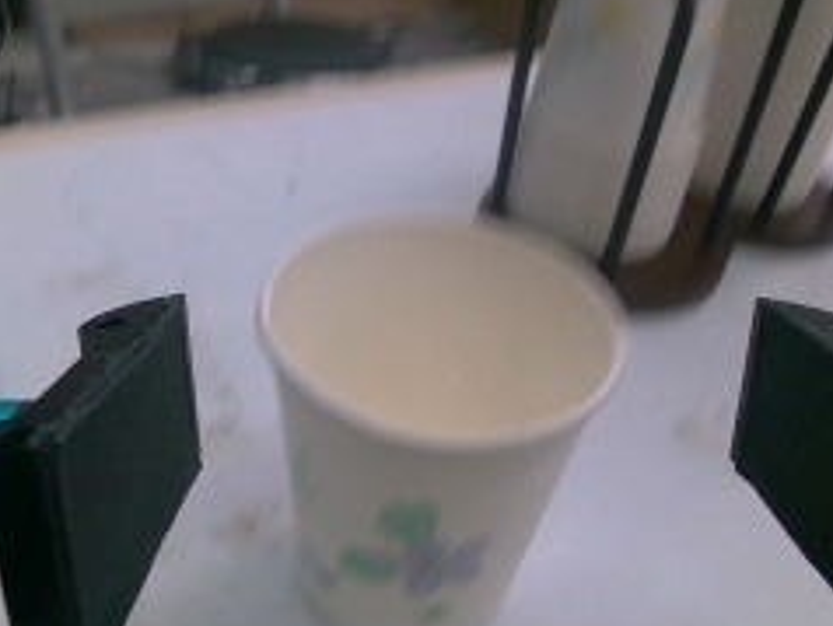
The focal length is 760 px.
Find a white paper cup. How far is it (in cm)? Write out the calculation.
Pixel: (442, 326)
Edge pixels: (423, 220), (493, 620)
Size in pixels = √((493 - 423)² + (620 - 220)²) = 406 px
Physical size ≈ 9.4 cm
Depth = focal length × physical size / size in pixels = 760 × 9.4 / 406 = 17.6 cm
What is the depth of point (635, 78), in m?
0.27
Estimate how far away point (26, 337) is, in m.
0.26
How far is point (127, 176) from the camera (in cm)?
35.3
